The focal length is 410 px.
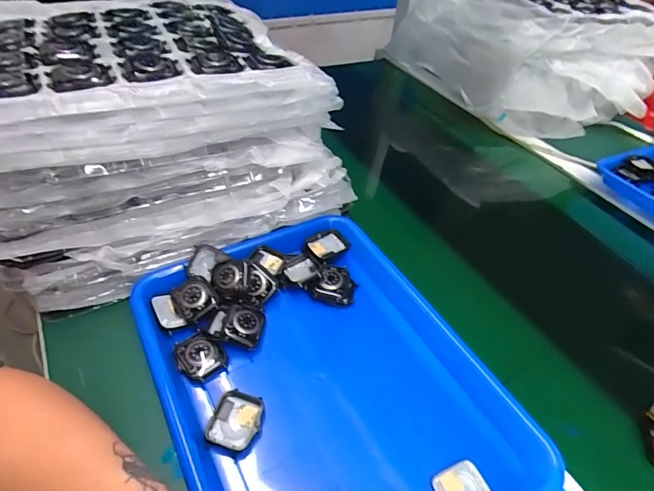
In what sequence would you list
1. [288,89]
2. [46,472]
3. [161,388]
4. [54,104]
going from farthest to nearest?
1. [288,89]
2. [161,388]
3. [54,104]
4. [46,472]

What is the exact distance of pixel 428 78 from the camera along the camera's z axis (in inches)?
32.98

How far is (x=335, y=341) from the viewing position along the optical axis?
412 millimetres

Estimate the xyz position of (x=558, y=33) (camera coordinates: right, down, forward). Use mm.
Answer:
(346, -316, 607)

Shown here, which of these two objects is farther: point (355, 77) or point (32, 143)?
point (355, 77)

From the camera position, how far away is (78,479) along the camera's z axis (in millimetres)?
234

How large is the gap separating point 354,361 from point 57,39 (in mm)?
426

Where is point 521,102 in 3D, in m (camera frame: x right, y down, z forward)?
(0.327, -0.240, 0.684)

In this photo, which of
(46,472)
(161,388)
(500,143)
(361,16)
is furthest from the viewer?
(361,16)

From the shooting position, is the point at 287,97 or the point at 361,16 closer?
the point at 287,97

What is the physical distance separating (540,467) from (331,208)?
0.307 metres

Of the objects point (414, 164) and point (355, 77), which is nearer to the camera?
point (355, 77)

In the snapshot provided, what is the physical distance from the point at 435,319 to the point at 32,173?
1.211 ft

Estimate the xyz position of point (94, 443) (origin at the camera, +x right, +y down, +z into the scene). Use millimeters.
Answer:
(-144, 123, 252)

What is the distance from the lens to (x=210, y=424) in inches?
12.71

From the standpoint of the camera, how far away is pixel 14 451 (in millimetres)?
249

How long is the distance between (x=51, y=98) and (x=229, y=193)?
162 mm

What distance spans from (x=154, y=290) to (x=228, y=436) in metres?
0.155

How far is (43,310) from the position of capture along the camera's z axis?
37.6cm

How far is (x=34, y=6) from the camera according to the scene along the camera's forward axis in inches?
18.12

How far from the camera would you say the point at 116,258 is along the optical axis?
37.6cm

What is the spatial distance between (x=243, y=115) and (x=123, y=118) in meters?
0.103

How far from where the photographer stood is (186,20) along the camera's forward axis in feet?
1.574
